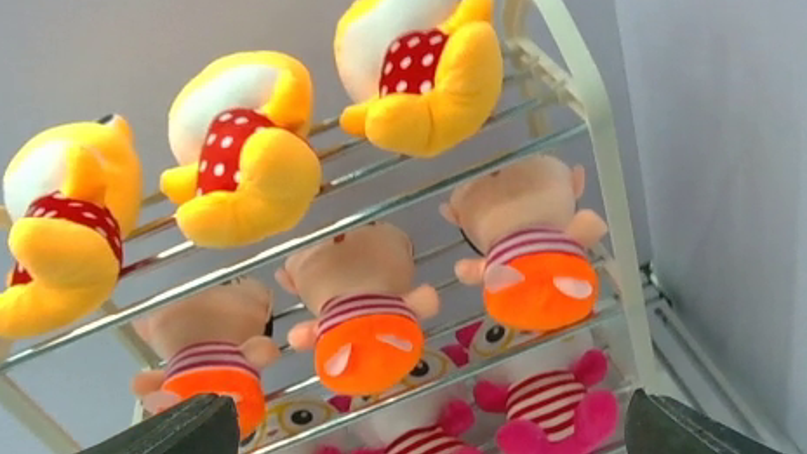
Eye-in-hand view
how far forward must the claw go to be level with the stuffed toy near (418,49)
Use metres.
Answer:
Roughly 0.337 m
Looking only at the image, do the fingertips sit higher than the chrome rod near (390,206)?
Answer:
No
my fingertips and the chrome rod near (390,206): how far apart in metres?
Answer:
Roughly 0.304 m
